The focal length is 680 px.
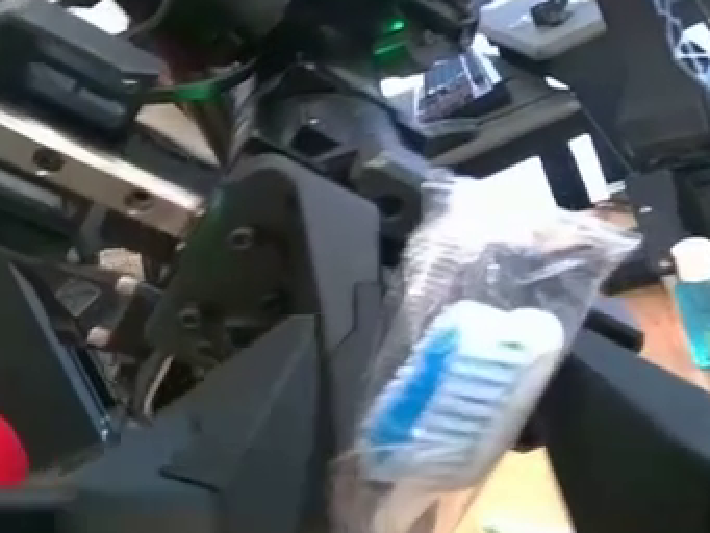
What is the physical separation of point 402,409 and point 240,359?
0.023 meters

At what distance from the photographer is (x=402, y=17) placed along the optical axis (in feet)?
0.774

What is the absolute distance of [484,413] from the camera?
0.290ft

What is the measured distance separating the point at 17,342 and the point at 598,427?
296.5 cm

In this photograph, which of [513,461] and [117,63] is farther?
[513,461]

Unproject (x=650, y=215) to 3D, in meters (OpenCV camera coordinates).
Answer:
(0.273, -0.047, 0.615)

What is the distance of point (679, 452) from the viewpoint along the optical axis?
0.065 metres

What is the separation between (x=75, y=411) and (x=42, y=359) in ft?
0.826

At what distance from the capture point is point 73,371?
2.720 meters

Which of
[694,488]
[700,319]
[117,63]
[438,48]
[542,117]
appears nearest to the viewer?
[694,488]

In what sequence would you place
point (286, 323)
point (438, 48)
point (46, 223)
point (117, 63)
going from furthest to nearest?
point (438, 48)
point (46, 223)
point (117, 63)
point (286, 323)

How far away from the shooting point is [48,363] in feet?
8.930

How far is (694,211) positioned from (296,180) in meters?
0.509

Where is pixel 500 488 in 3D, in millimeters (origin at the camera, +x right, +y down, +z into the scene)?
(96, 144, 450)

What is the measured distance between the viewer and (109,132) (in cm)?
14.7

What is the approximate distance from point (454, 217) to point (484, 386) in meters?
0.025

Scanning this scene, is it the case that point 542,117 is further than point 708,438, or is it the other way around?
point 542,117

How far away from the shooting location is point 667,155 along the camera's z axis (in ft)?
1.730

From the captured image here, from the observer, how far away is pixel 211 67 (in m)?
0.212

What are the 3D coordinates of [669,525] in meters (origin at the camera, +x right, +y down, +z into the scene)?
(0.031, 0.026, 0.068)

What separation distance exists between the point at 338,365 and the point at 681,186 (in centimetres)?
51.2

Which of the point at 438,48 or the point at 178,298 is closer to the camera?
the point at 178,298

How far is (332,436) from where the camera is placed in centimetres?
12.1
